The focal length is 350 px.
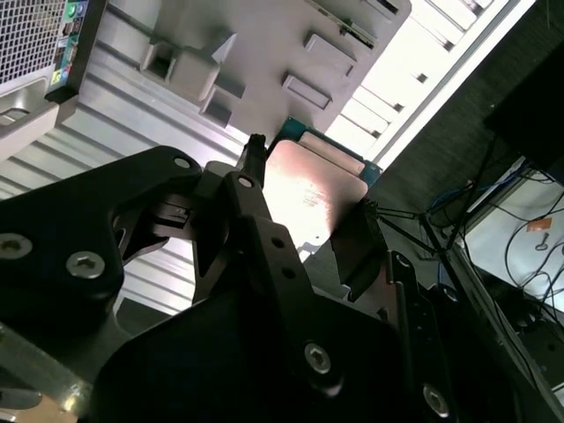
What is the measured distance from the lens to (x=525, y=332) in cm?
183.4

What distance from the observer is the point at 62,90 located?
37.2 centimetres

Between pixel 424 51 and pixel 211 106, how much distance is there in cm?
23.7

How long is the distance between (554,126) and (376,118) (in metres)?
0.93

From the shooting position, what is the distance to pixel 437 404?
0.214 feet

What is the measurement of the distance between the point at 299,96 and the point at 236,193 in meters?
0.31

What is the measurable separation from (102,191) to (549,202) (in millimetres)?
1625

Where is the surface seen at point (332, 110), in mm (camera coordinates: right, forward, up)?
(60, 402, 114)

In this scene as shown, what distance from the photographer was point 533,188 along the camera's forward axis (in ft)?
4.18

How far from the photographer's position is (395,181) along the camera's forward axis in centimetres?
142.0

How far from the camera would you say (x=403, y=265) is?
4.52 inches

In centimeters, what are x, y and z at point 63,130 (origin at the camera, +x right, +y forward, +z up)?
(-26.9, 43.0, 9.8)

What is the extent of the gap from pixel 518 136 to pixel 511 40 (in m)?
0.31

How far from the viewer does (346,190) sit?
0.14m

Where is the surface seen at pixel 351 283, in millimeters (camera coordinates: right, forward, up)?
(27, 134, -28)

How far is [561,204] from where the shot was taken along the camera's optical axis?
4.328ft

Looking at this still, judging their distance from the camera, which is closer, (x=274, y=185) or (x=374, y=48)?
(x=274, y=185)

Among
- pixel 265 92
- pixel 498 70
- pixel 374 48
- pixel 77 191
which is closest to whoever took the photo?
pixel 77 191

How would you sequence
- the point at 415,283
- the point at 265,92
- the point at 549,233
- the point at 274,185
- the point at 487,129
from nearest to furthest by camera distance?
1. the point at 415,283
2. the point at 274,185
3. the point at 265,92
4. the point at 487,129
5. the point at 549,233

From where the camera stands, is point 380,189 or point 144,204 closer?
point 144,204

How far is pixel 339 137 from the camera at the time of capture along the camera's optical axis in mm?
430

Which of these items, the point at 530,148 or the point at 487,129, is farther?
the point at 487,129

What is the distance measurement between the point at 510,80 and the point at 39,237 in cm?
146.2
